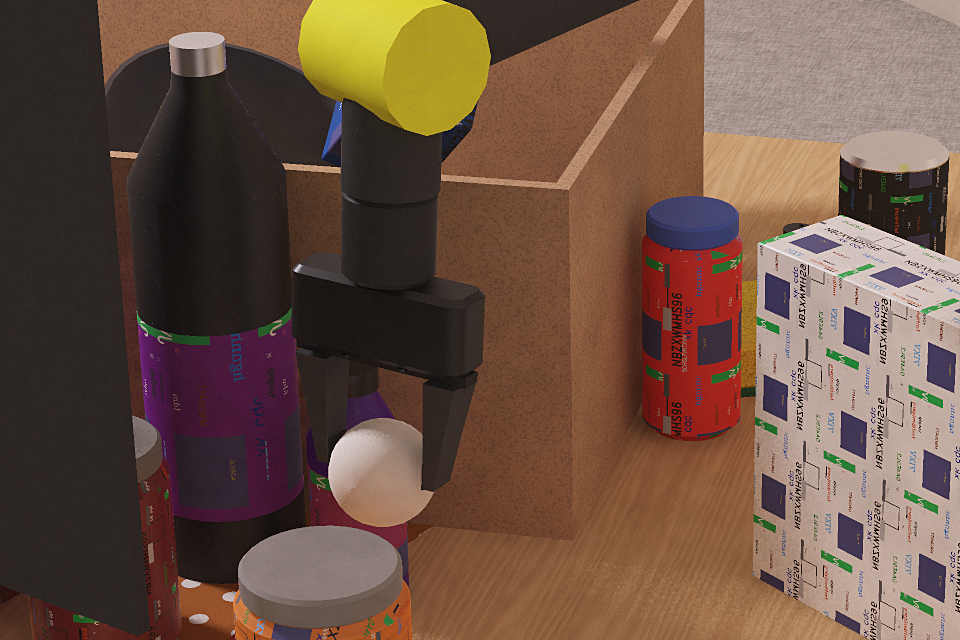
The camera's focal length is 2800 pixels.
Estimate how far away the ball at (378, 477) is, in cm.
145.2
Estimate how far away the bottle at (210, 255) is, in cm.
161.1
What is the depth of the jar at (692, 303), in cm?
174.4
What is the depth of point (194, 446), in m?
1.571
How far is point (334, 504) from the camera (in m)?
1.542
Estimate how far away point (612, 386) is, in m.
1.715
